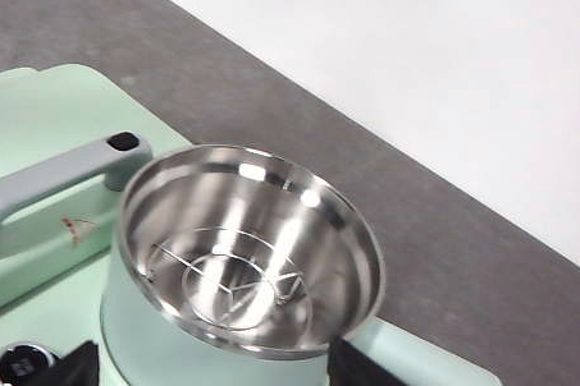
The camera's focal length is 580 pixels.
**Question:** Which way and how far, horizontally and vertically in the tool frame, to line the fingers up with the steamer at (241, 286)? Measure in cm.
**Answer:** It's 1.8 centimeters right and 10.5 centimeters down.

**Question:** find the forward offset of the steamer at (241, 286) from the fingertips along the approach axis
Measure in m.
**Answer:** 0.231 meters forward.

